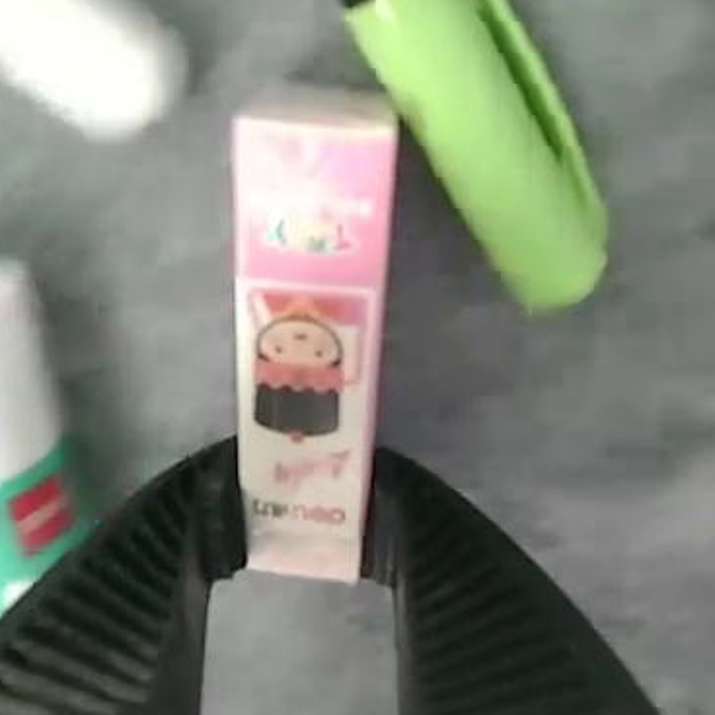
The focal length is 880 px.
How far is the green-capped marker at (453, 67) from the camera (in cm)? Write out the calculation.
Actual size ≈ 1.7 cm
Edge pixels: (394, 105), (523, 25)
Apparent size = √((523 - 394)² + (105 - 25)²) = 152 px
Distance = focal length · actual size / apparent size = 880 · 1.7 / 152 = 9.8 cm
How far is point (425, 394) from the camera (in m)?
0.121
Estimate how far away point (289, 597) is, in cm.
13.8
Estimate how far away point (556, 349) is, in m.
0.117
